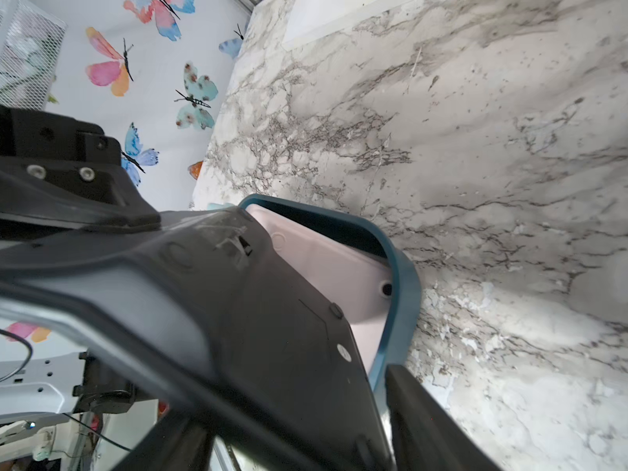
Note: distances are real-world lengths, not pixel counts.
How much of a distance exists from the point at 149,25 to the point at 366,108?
1.919 feet

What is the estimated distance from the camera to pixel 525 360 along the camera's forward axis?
0.561 ft

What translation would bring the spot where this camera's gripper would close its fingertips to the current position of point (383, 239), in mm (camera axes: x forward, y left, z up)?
(82, -51, 48)

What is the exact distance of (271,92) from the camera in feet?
1.54

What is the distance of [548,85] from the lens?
0.19 metres

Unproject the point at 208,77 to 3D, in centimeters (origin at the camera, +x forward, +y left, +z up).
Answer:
(66.2, 27.5, 38.2)

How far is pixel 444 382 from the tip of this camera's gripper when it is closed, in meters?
0.15

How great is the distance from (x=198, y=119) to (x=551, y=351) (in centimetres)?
76.0

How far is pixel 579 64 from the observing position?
0.18 metres

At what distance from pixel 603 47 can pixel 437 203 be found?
0.13 metres

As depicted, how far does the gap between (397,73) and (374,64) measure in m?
0.04

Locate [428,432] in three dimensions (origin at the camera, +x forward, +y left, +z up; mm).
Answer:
(72, -29, -48)

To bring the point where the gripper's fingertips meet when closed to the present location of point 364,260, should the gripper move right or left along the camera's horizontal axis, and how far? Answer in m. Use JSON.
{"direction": "right", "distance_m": 0.041}

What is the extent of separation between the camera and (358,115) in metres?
0.31

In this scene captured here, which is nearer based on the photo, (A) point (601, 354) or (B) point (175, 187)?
(A) point (601, 354)

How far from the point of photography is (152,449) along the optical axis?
0.06m

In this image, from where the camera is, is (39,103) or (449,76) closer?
(449,76)

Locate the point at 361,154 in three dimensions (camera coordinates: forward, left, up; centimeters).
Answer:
(29.5, -5.1, 8.3)

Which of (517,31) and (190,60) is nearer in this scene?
(517,31)

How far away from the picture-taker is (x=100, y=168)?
123 mm

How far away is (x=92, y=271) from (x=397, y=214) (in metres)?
0.23

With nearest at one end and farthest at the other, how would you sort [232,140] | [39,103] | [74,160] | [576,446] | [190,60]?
1. [74,160]
2. [576,446]
3. [39,103]
4. [232,140]
5. [190,60]

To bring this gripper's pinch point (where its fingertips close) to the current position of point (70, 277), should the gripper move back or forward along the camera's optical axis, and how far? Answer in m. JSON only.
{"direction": "back", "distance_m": 0.037}

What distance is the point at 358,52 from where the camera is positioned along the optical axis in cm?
33.5

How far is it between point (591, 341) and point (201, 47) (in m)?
0.81

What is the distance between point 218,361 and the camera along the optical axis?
0.200ft

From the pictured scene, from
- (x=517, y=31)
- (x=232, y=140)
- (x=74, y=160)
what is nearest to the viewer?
(x=74, y=160)
